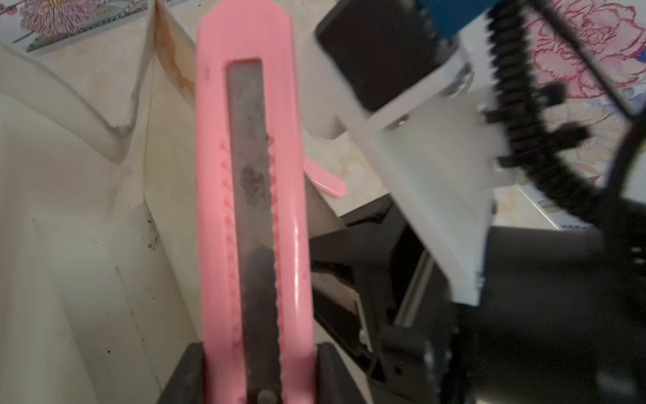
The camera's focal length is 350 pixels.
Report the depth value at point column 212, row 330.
~8.4 centimeters
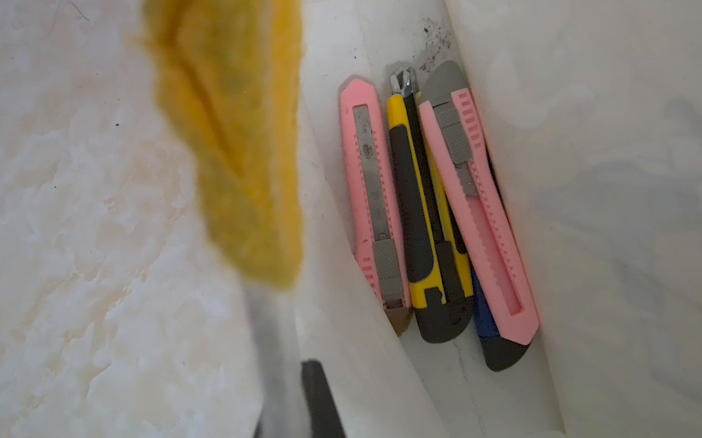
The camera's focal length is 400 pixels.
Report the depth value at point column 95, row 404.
~26.4 centimeters
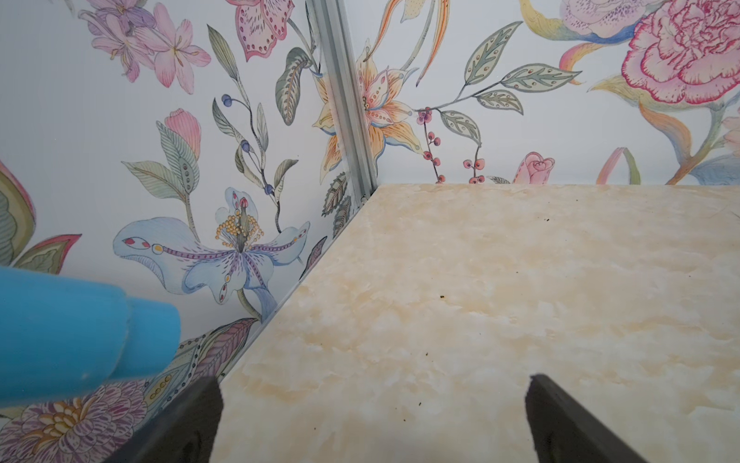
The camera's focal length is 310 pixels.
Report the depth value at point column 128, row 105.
~25.0 centimeters
